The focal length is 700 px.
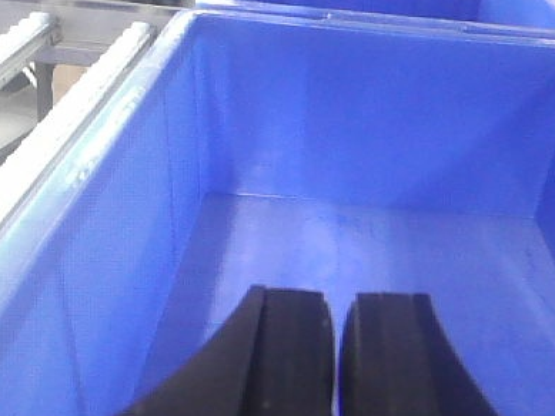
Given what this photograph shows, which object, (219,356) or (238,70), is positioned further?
(238,70)

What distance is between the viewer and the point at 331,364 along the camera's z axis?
0.097 metres

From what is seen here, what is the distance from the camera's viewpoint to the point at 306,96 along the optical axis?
58.6 cm

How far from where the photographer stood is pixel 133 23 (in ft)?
3.412

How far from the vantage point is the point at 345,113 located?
1.939ft

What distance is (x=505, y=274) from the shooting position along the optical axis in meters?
0.562

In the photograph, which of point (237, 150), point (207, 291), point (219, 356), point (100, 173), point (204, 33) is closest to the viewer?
point (219, 356)

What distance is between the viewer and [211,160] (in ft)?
2.039

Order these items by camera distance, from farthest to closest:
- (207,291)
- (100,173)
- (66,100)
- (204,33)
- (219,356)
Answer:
1. (66,100)
2. (204,33)
3. (207,291)
4. (100,173)
5. (219,356)

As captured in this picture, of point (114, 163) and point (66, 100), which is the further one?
point (66, 100)

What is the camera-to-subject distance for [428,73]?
22.43 inches

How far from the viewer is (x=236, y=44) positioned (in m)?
0.572

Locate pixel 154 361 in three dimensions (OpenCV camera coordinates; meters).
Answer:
(-0.078, 0.097, 0.460)

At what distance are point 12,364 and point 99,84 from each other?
0.625m

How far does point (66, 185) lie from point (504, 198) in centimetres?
41.6

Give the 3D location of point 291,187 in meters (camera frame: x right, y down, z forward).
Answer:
(0.012, -0.019, 0.629)

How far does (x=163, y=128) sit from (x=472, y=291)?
266 mm

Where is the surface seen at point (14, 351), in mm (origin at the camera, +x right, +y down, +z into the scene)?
(-96, 52, 270)

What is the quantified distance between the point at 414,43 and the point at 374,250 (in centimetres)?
17.2

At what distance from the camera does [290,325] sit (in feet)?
0.341

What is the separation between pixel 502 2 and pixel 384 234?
404mm

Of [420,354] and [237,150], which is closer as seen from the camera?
[420,354]

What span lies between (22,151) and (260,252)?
0.274 metres
